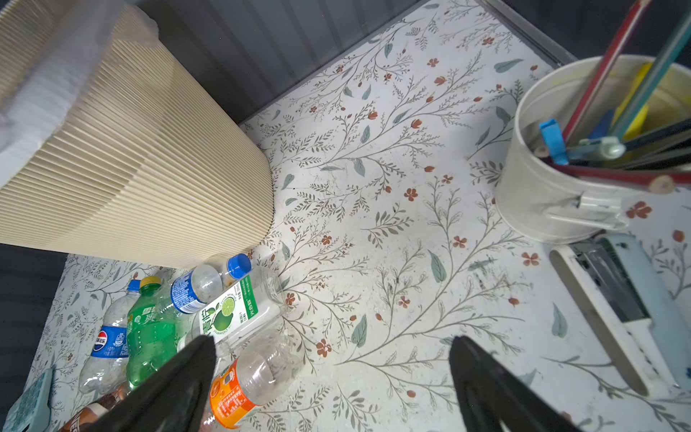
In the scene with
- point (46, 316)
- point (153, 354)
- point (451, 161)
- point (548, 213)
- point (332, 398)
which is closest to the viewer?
point (548, 213)

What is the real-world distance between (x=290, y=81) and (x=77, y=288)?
0.69 m

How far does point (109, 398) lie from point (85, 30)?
443 mm

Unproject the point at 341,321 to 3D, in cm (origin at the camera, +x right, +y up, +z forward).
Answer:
(1.0, -12.5, 29.1)

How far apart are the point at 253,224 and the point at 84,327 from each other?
0.49 metres

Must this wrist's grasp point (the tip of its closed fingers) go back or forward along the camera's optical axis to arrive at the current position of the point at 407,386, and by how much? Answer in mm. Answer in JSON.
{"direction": "forward", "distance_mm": 146}

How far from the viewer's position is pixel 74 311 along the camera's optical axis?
1.824 ft

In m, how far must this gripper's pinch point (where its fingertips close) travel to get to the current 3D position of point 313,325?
0.23

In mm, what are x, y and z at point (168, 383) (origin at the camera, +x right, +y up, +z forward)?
(-47, -46, 69)

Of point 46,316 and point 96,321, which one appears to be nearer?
point 96,321

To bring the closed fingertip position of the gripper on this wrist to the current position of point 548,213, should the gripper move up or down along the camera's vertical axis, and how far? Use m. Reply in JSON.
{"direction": "up", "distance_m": 0.048}

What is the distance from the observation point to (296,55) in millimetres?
498

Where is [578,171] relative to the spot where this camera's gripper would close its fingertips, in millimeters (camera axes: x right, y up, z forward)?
(153, 73, 55)

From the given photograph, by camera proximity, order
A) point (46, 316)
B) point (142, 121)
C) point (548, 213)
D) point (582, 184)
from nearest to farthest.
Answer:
point (582, 184) < point (548, 213) < point (142, 121) < point (46, 316)

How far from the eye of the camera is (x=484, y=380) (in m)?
0.07

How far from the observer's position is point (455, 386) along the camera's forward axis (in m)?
0.09

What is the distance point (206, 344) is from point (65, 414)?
2.099 feet

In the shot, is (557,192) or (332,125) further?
(332,125)

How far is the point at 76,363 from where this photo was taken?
0.48 metres

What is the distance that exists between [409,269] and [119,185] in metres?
0.30

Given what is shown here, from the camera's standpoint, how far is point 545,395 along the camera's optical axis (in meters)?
0.20

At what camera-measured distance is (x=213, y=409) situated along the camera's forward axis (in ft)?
0.84

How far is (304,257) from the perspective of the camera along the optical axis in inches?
13.65

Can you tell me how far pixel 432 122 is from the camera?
338 millimetres

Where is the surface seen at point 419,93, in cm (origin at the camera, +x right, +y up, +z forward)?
(13.1, 16.6, 36.7)

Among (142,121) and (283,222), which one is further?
(283,222)

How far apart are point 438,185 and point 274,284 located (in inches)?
9.94
